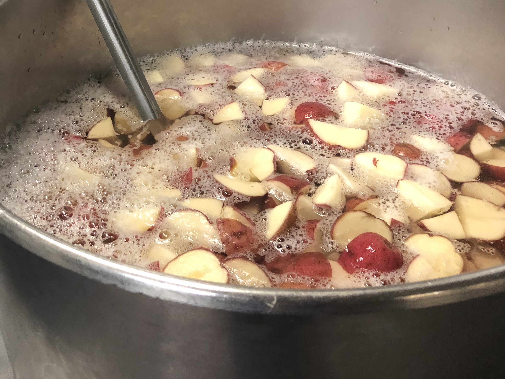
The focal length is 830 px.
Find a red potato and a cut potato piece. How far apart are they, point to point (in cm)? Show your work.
Red potato: at (302, 265), depth ≈ 65.7 cm
Cut potato piece: at (197, 266), depth ≈ 62.3 cm
Offset across the image ≈ 8.5 cm
Depth offset = 65.7 − 62.3 = 3.4 cm
Distance = √(offset across the image² + depth offset²) = √(8.5² + 3.4²) = 9.2 cm
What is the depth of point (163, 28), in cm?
93.7
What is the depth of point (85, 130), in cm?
84.6
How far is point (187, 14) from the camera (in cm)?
94.1
